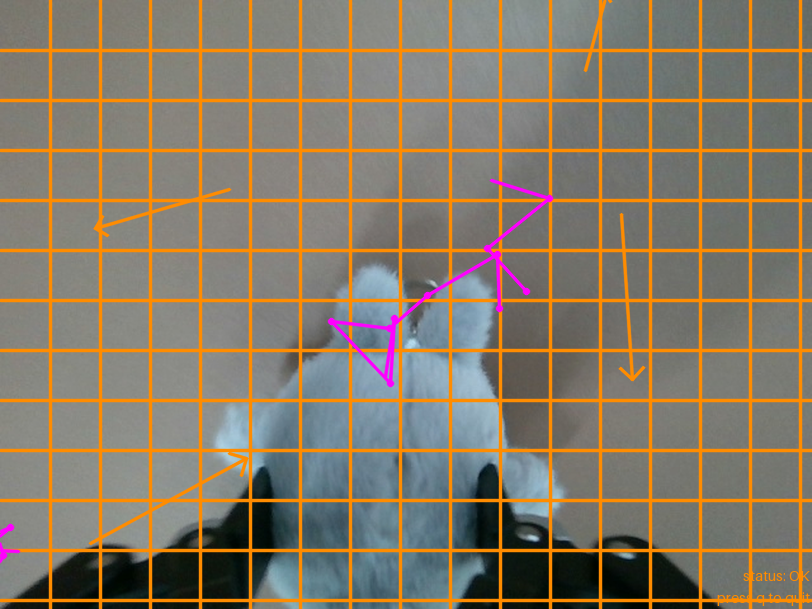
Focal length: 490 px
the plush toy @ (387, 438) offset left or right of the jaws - 0.005 m right
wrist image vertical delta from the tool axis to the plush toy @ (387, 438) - 0.027 m up
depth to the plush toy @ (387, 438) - 0.135 m
